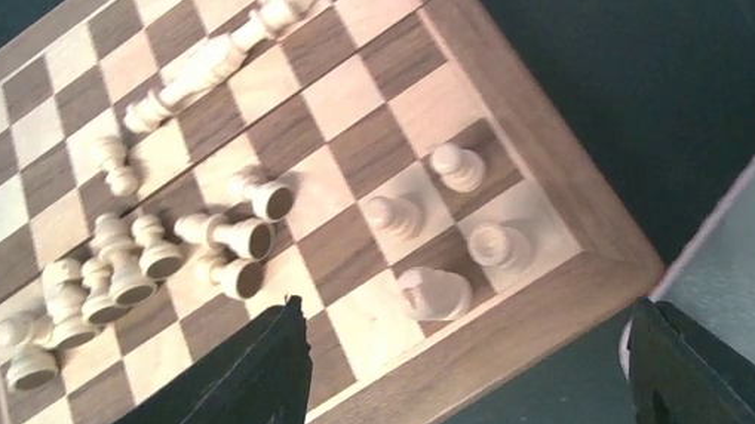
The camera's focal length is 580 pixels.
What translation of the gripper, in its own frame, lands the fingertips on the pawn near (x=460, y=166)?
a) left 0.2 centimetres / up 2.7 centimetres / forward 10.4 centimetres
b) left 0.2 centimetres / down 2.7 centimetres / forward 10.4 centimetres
b

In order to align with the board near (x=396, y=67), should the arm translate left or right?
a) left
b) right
a

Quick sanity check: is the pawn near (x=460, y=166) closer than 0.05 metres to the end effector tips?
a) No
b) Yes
a

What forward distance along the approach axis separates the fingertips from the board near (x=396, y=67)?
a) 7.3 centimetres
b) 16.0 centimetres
b

